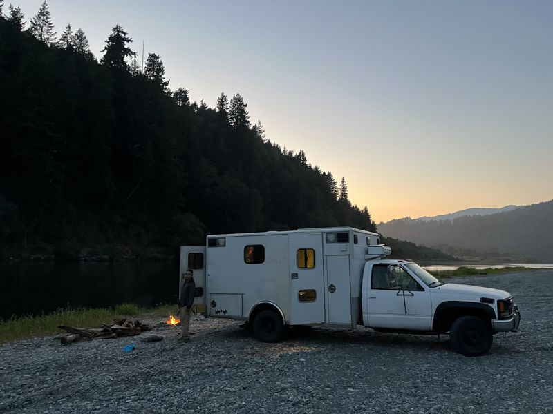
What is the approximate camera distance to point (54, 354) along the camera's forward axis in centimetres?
1181

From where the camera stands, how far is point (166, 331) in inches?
579

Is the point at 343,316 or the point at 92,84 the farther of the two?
the point at 92,84

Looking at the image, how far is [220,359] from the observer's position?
1034 cm

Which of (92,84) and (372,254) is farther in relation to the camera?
(92,84)

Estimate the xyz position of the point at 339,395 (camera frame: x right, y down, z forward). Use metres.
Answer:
(1.16, 3.46, 7.71)

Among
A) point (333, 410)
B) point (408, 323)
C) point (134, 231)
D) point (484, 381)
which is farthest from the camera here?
point (134, 231)

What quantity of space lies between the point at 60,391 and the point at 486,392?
26.9 feet

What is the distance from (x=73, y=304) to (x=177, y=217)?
4909 centimetres

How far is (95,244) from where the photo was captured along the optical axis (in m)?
60.8

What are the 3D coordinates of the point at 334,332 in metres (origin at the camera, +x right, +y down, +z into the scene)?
(1.90, 4.09, 13.62)

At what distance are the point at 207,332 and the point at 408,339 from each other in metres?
6.55

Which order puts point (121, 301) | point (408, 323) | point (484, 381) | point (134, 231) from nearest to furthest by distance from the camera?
point (484, 381) < point (408, 323) < point (121, 301) < point (134, 231)

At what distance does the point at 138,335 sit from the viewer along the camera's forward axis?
1391cm

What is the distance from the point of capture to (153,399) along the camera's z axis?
765cm

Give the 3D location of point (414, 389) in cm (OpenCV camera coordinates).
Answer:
(260, 345, 793)

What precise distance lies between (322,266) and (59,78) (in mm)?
71607

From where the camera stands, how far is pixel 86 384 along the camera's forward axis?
8.69 metres

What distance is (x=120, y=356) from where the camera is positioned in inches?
433

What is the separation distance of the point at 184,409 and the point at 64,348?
24.3ft

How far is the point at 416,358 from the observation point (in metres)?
10.1

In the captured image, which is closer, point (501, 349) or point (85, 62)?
point (501, 349)

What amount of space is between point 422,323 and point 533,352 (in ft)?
9.91
